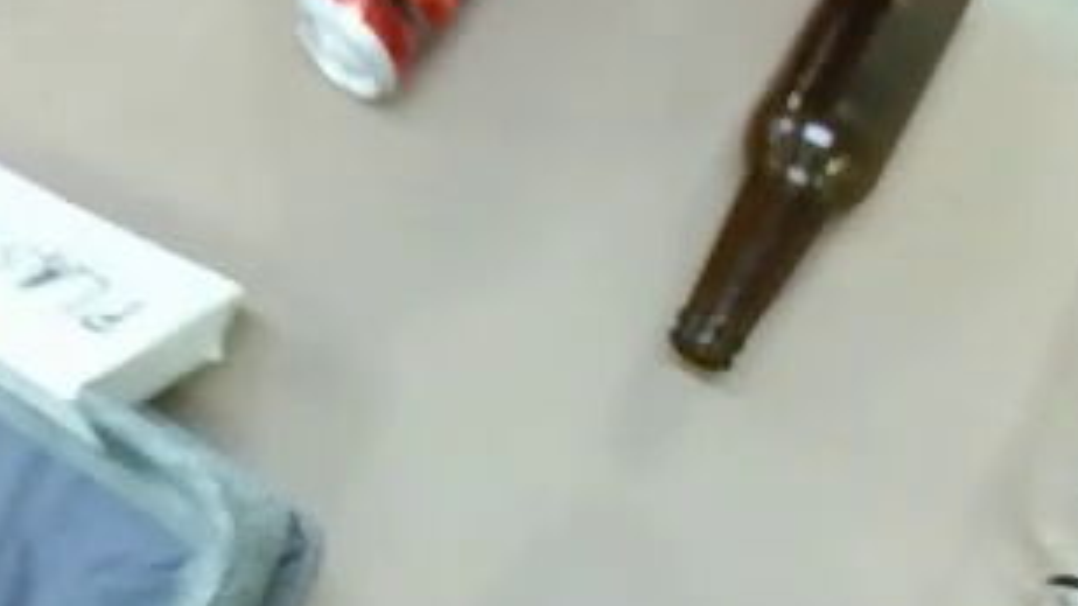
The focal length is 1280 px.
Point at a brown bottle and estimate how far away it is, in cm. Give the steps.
Location: (827, 152)
Edges: (754, 115), (877, 182)
Size in the image = √((877 - 754)² + (182 - 115)²) = 140 px
Physical size ≈ 5.0 cm
Distance from the camera = focal length × physical size / size in the image = 1280 × 5.0 / 140 = 45.7 cm
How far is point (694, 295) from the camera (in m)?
0.438
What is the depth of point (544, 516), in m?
0.459
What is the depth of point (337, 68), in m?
0.493
